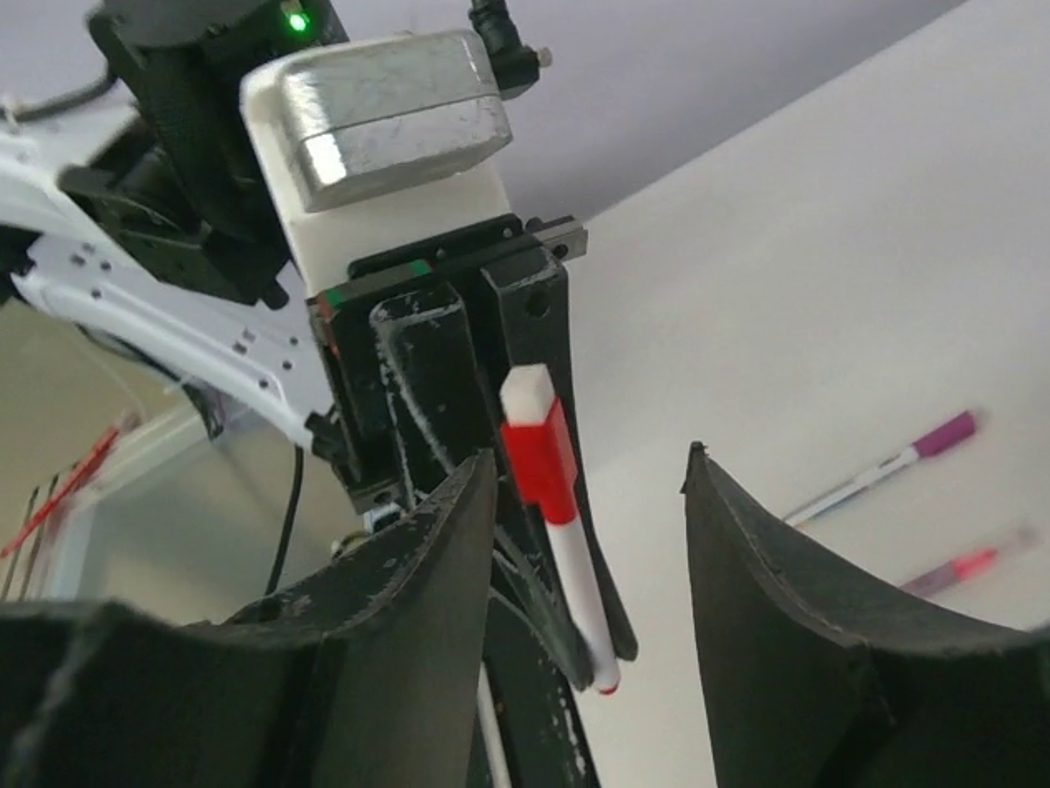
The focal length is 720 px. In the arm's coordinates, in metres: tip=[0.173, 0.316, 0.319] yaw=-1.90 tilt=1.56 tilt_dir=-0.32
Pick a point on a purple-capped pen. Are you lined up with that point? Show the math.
Purple-capped pen: pixel (957, 429)
Spot straight below the gripper: (834, 757)
Error right in the image ≈ 0.111 m
Error up in the image ≈ 0.176 m
Image right, in the arm's axes = (cos(yaw), sin(yaw)) = (cos(-1.90), sin(-1.90)) = (-0.323, -0.946)
Image up, in the arm's axes = (-sin(yaw), cos(yaw)) = (0.946, -0.323)
Move = error right × image right + error up × image up = 0.111 × (-0.323, -0.946) + 0.176 × (0.946, -0.323) = (0.131, -0.162) m
Target = tip + move = (0.173, 0.316) + (0.131, -0.162) = (0.304, 0.154) m
Length of the move = √(0.131² + (-0.162)²) = 0.208 m
Lined up (within 0.02 m)? 0.208 ≥ 0.02, so no
